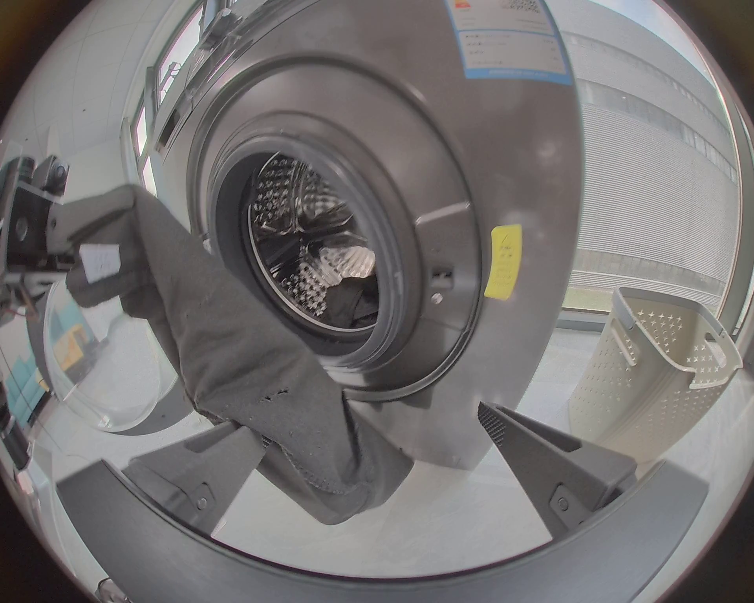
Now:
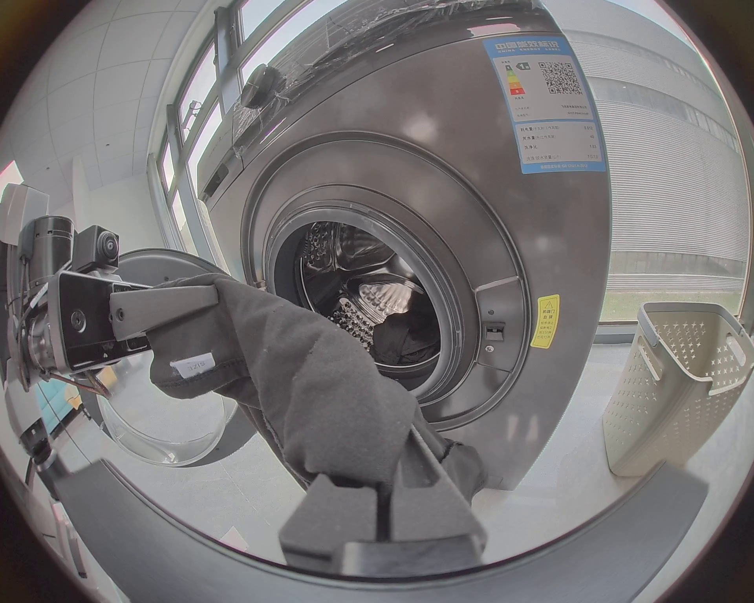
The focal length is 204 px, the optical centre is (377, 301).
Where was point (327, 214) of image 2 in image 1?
[262, 144]
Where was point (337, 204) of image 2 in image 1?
[273, 133]
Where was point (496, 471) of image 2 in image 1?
[454, 449]
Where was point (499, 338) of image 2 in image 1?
[448, 285]
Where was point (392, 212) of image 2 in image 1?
[328, 135]
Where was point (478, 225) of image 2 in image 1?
[419, 141]
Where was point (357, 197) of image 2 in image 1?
[293, 123]
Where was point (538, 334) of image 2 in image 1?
[495, 279]
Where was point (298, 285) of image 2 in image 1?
[245, 238]
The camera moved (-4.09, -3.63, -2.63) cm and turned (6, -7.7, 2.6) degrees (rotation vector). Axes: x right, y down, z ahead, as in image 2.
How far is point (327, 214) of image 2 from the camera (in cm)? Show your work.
Match in image 1: (262, 144)
Lens distortion: too large to triangulate
Depth ≈ 20.9 cm
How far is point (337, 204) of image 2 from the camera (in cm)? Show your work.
Match in image 1: (273, 133)
Lens distortion: too large to triangulate
Depth ≈ 19.8 cm
